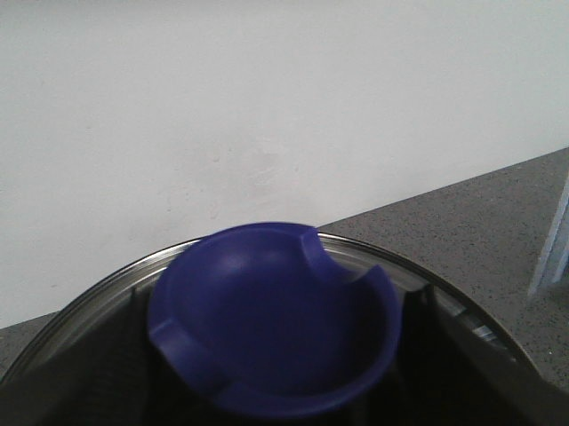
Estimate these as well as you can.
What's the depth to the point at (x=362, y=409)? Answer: 9.3 cm.
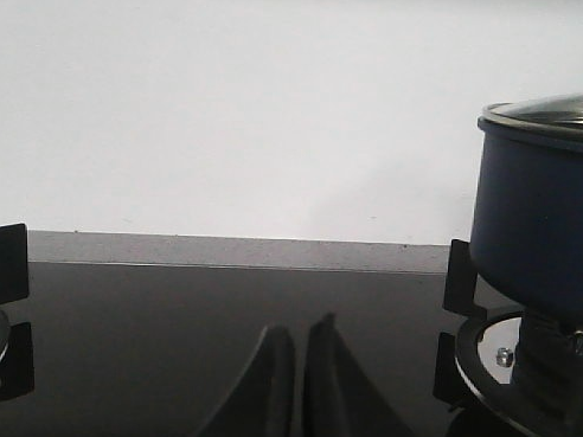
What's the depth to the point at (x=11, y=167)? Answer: 54.6 cm.
